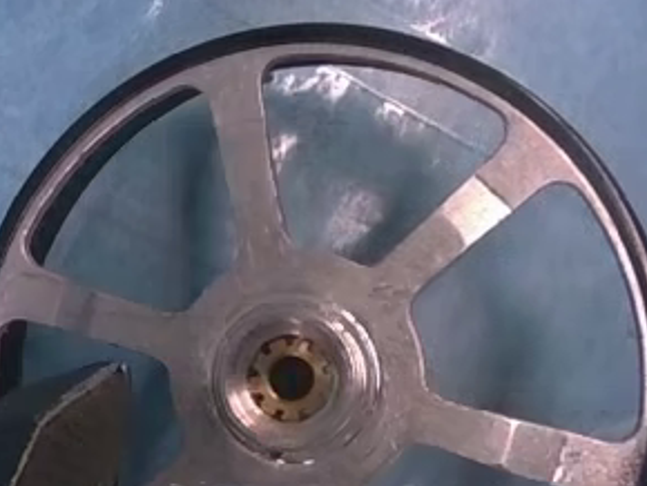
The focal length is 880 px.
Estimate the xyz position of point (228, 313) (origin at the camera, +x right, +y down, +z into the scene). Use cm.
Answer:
(-1.1, 0.8, 9.9)

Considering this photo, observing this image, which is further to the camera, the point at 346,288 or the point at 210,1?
the point at 210,1

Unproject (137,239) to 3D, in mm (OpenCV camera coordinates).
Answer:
(-28, 0, 132)

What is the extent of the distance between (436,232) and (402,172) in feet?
0.134

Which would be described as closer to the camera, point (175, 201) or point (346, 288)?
point (346, 288)

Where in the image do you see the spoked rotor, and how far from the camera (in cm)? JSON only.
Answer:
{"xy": [315, 382], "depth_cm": 9.8}

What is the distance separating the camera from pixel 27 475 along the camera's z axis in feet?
0.235

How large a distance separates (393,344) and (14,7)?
80mm

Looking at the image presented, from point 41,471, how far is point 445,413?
4.5cm

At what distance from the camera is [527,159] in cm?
10.1

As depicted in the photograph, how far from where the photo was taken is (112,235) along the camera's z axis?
131 millimetres

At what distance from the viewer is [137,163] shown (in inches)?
5.20

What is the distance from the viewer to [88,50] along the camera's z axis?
13.4 centimetres

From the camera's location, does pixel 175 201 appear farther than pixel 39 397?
Yes

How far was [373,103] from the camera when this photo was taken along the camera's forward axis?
0.140m

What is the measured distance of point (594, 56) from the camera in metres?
0.145

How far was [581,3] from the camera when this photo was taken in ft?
0.473
